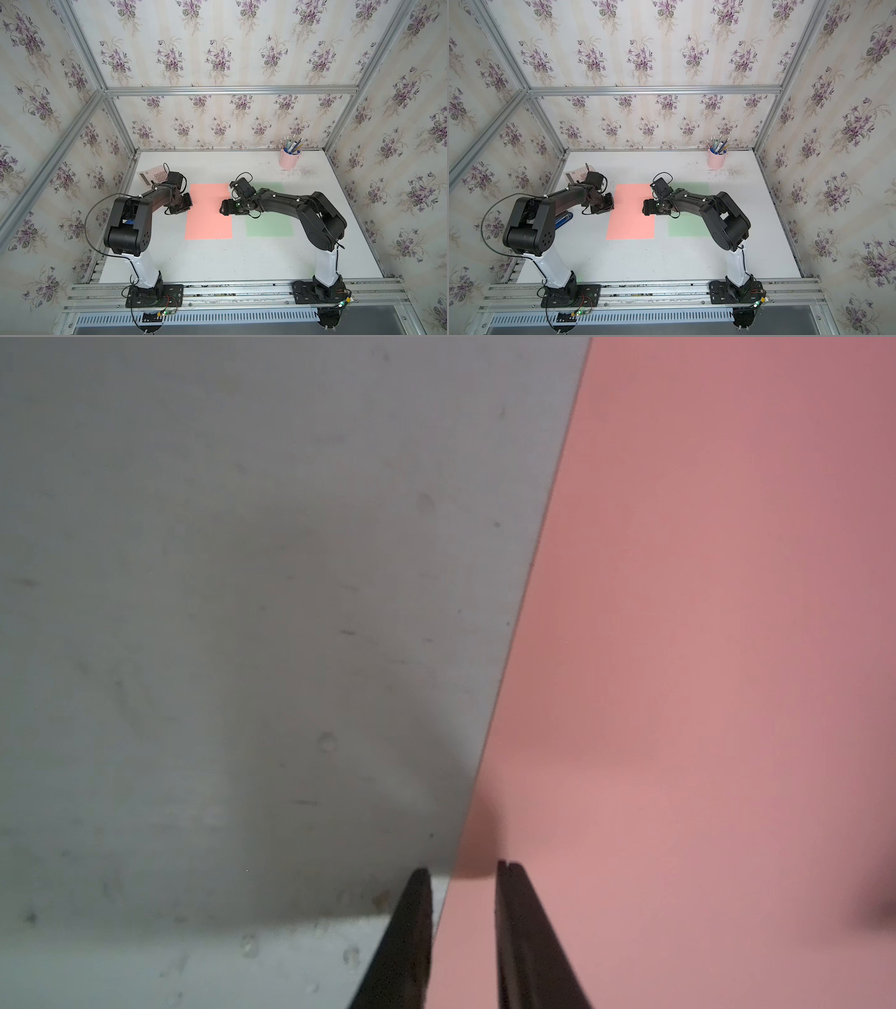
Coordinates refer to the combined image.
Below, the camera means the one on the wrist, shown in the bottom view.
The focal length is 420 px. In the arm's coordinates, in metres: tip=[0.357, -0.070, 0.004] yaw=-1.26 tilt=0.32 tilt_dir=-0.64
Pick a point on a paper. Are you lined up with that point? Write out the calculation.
Paper: pixel (725, 600)
Spot straight below the gripper: (469, 880)
Offset right in the image ≈ 0.058 m
Offset up in the image ≈ 0.057 m
Image right, in the arm's axes = (cos(yaw), sin(yaw)) = (cos(-1.26), sin(-1.26)) = (0.306, -0.952)
Image up, in the arm's axes = (-sin(yaw), cos(yaw)) = (0.952, 0.306)
Move = offset right × image right + offset up × image up = 0.058 × (0.306, -0.952) + 0.057 × (0.952, 0.306) = (0.072, -0.038) m
New position = tip + move = (0.357, -0.070) + (0.072, -0.038) = (0.429, -0.108) m
Distance to move = √(0.072² + (-0.038)²) = 0.081 m
Lined up (within 0.02 m)? 0.081 ≥ 0.02, so no
